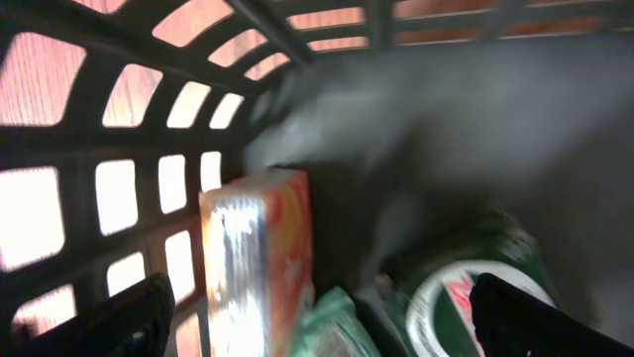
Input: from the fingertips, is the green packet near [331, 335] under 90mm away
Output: yes
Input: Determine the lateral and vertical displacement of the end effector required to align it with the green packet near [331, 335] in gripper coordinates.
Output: 6mm to the right / 58mm down
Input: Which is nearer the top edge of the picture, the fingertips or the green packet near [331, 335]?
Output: the fingertips
